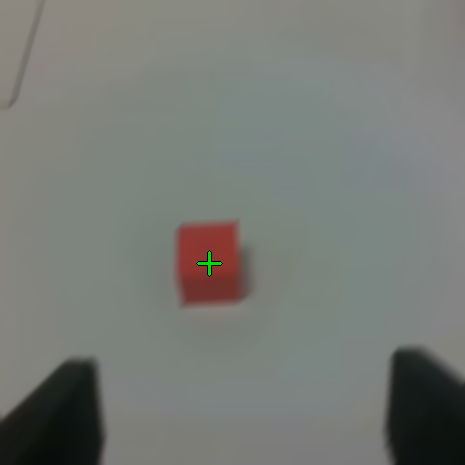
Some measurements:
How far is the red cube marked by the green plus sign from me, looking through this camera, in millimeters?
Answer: 325 mm
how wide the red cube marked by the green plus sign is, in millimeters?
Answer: 42 mm
